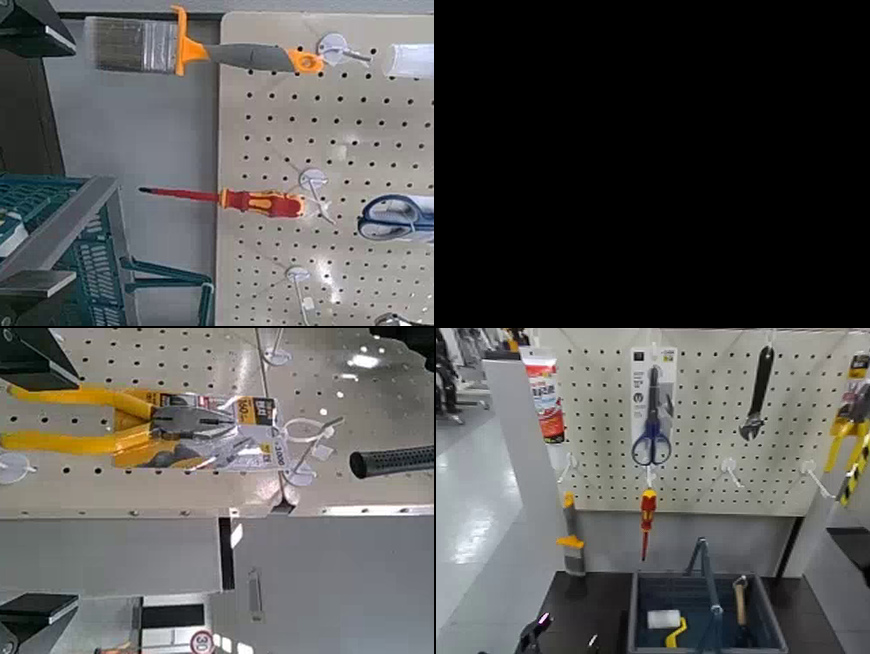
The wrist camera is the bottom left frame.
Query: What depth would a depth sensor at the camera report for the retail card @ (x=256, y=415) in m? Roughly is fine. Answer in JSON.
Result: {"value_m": 0.24}
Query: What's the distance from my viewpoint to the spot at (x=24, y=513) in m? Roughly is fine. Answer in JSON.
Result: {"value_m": 0.27}
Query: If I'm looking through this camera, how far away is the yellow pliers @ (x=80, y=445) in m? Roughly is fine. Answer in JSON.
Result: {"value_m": 0.20}
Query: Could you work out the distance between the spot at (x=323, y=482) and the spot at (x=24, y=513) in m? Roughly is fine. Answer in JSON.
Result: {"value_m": 0.30}
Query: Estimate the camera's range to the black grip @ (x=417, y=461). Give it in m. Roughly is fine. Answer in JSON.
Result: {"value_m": 0.25}
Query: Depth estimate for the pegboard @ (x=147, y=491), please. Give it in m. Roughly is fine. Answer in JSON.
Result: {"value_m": 0.29}
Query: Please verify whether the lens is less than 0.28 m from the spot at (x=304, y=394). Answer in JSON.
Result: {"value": false}
